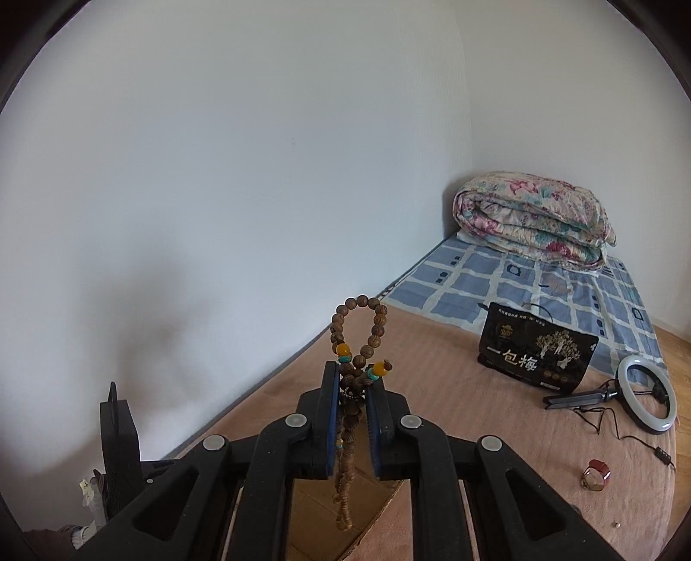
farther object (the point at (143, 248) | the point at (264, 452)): point at (143, 248)
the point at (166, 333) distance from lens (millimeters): 348
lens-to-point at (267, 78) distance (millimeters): 324
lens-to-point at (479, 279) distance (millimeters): 814
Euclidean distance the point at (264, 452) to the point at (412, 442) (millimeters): 44
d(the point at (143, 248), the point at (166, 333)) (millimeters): 140
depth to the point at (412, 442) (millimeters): 72
